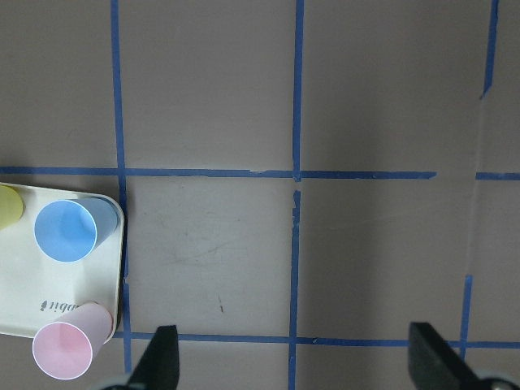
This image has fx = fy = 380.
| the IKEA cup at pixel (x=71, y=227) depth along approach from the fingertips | 34.0 cm |
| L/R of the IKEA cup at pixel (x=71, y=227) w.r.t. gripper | Left |
